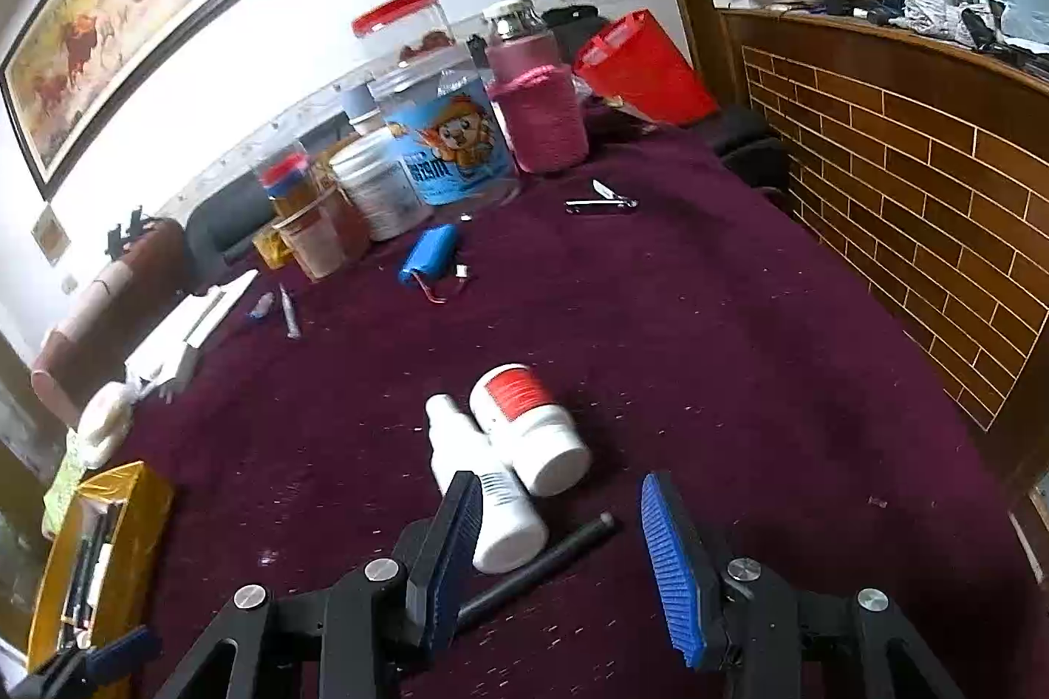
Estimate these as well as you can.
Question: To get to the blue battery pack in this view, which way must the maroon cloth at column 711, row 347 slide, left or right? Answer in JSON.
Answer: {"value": "left"}

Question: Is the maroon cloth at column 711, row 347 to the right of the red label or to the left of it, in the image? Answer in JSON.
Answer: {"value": "right"}

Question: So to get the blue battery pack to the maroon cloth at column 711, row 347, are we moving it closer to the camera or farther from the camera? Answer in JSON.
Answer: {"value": "closer"}

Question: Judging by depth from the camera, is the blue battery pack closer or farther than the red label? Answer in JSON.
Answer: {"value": "farther"}

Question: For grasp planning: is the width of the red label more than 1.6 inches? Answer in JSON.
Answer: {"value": false}

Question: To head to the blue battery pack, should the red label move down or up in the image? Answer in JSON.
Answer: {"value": "up"}

